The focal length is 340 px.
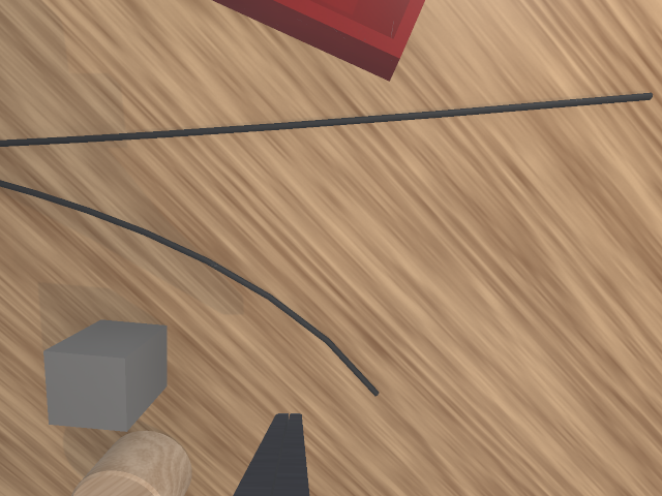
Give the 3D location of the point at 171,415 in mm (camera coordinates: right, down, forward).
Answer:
(-88, 93, 186)

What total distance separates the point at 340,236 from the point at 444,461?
0.138 meters

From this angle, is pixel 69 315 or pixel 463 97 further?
pixel 69 315

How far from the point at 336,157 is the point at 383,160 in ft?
0.072

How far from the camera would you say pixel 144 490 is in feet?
0.526

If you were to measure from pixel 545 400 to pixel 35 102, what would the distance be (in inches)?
11.56

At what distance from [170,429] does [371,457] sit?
113 mm

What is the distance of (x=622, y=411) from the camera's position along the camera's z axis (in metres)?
0.178

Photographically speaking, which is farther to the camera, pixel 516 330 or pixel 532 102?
pixel 516 330

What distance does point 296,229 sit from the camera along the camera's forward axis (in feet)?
0.547

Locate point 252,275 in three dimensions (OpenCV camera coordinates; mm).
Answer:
(-39, 14, 171)

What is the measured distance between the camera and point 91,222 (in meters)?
0.169

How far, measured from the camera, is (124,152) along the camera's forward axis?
163mm

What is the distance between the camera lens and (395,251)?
0.167 m

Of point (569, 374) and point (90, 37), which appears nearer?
point (90, 37)

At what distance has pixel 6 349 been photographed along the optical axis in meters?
0.182

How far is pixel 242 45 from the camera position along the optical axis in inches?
6.02

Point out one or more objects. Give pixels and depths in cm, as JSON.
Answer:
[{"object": "cylinder", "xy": [139, 468], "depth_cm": 16.4}, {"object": "cube", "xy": [106, 374], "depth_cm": 14.4}]
